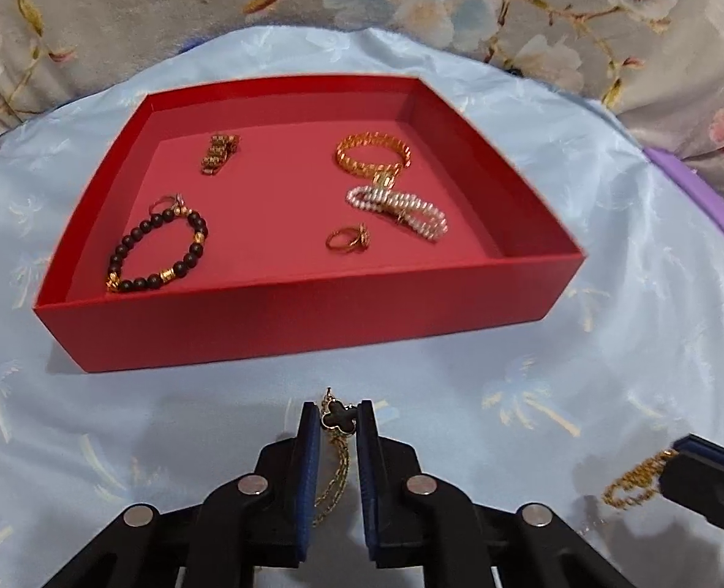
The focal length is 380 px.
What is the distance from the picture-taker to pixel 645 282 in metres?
0.227

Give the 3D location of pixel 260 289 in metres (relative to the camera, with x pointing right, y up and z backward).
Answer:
(-0.034, 0.002, -0.124)

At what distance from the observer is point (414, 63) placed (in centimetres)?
36.8

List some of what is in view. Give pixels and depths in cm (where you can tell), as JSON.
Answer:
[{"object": "black bead bracelet", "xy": [157, 253]}, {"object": "red tray", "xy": [312, 322], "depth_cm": 14.4}, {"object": "black clover charm", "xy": [338, 420], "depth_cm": 13.1}, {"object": "gold chain", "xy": [334, 478]}, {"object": "ring", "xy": [349, 237]}]

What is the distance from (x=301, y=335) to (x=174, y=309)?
0.052 metres

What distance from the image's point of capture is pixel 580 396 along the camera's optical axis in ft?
0.524

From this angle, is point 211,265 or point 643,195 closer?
point 211,265

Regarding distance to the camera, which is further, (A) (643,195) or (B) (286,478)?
(A) (643,195)

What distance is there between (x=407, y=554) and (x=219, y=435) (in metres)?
0.094

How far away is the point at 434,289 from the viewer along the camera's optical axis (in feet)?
0.480

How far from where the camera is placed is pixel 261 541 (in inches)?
2.44

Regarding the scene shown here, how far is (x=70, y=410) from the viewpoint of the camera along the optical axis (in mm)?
123

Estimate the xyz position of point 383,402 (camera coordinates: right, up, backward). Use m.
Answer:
(0.009, -0.044, -0.150)

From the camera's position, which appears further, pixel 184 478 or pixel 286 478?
pixel 184 478

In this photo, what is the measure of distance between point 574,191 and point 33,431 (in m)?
0.413

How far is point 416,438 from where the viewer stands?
0.140 meters

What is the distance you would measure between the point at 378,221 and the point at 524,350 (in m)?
0.114

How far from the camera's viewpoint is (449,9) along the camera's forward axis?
1.165 feet
